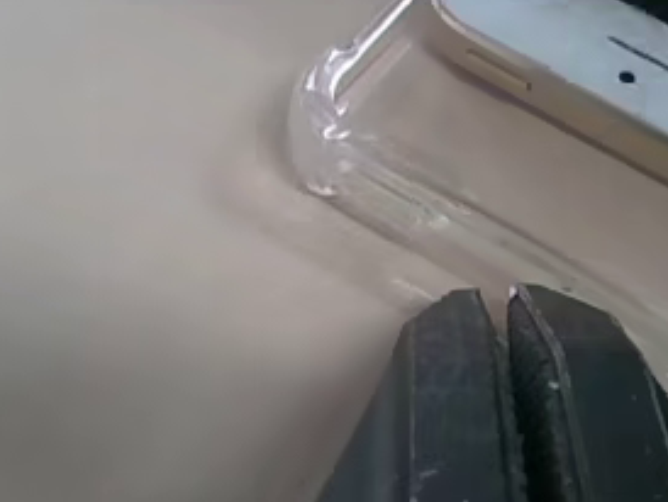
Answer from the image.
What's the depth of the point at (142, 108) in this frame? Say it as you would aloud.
Five inches
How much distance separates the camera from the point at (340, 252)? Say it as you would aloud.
Four inches
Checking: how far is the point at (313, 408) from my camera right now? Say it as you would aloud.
Four inches
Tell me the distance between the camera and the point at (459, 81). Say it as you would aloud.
Five inches
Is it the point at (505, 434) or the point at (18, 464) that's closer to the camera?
The point at (505, 434)
